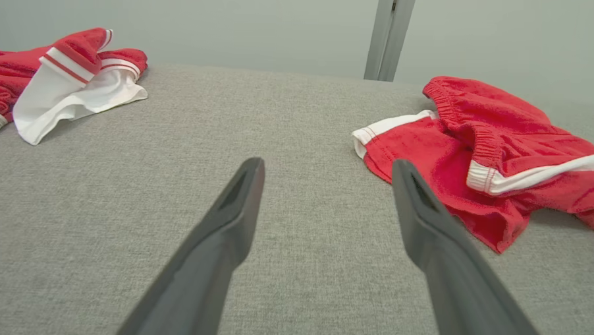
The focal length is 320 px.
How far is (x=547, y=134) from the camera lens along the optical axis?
0.27 meters

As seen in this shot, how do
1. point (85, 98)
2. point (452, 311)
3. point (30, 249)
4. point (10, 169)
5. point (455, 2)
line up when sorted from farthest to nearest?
point (455, 2) > point (85, 98) > point (10, 169) > point (30, 249) > point (452, 311)

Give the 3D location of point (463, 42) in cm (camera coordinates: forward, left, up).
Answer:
(69.3, -37.9, 28.4)

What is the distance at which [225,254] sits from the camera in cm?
8.0

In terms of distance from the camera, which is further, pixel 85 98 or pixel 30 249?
pixel 85 98

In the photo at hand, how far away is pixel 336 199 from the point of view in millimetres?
245

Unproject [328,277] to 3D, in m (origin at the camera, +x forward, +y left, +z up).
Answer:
(0.199, -0.020, -0.067)

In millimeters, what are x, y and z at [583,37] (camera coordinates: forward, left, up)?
(675, -665, 301)

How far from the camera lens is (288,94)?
1.239ft

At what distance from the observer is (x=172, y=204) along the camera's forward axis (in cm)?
23.4

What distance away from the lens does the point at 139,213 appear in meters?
0.23

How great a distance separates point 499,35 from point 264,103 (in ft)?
2.09

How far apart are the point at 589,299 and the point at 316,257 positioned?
18.1 centimetres

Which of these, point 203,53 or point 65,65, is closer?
point 65,65

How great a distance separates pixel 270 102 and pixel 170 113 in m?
0.10

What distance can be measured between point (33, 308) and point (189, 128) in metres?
0.17

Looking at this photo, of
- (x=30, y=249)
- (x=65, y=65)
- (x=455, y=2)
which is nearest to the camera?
(x=30, y=249)

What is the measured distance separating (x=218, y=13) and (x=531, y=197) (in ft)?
2.16

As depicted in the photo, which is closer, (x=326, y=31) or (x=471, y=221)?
(x=471, y=221)

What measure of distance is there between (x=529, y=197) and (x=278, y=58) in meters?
0.61

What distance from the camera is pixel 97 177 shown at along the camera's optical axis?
0.25 meters

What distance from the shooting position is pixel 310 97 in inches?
14.79

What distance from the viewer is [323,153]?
0.29 m
